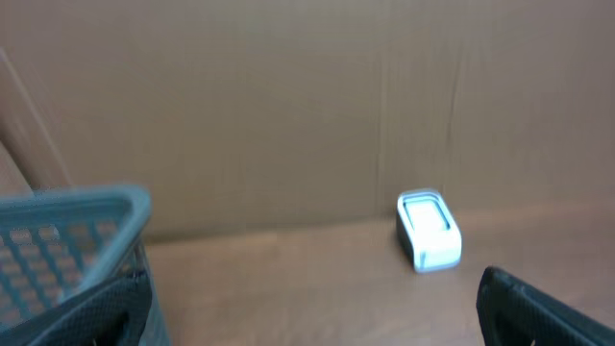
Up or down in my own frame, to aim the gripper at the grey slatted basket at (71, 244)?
Down.
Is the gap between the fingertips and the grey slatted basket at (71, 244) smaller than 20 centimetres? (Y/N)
N.
